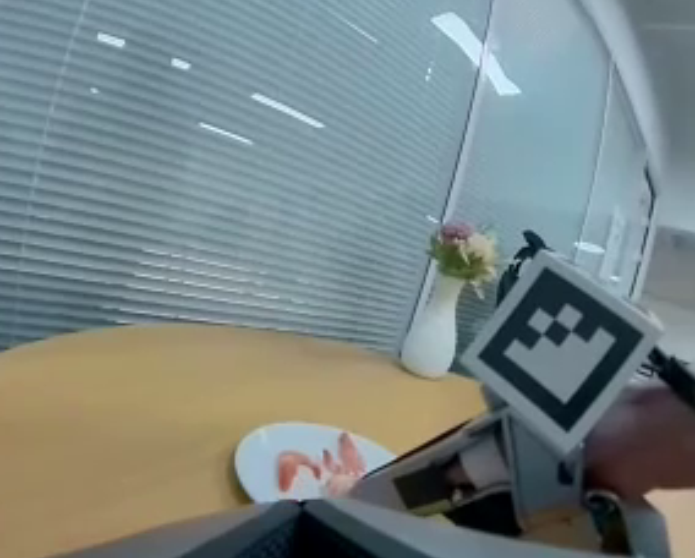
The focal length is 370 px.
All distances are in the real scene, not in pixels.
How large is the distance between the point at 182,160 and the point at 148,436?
482 mm

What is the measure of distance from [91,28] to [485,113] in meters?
0.983

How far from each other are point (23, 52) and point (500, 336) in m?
0.690

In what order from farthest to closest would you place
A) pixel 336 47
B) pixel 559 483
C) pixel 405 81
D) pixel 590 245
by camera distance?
pixel 590 245
pixel 405 81
pixel 336 47
pixel 559 483

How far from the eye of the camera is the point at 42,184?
1.448 ft

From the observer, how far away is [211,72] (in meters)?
0.569

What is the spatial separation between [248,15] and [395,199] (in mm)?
503

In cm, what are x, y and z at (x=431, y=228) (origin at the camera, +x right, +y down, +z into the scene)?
(22.4, -13.3, 98.2)

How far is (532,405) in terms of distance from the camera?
0.142 metres

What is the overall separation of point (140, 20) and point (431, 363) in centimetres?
78.8

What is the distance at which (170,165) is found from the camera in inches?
22.03

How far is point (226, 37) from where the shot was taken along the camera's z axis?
56.9cm

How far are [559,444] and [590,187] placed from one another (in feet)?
6.430

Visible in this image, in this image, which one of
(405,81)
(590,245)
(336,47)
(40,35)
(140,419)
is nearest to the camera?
(140,419)

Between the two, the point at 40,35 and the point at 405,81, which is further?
the point at 405,81

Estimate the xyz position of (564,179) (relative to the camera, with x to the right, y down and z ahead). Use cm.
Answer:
(89.5, -41.1, 144.3)

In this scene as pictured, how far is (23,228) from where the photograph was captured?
0.433 meters

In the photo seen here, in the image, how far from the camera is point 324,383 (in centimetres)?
49.8

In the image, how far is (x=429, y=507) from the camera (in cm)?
17.9

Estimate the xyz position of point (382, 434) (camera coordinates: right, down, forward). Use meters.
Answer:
(0.042, 0.169, 0.385)

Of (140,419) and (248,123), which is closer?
(140,419)

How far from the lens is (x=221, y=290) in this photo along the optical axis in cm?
66.0

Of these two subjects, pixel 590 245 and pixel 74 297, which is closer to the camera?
pixel 74 297
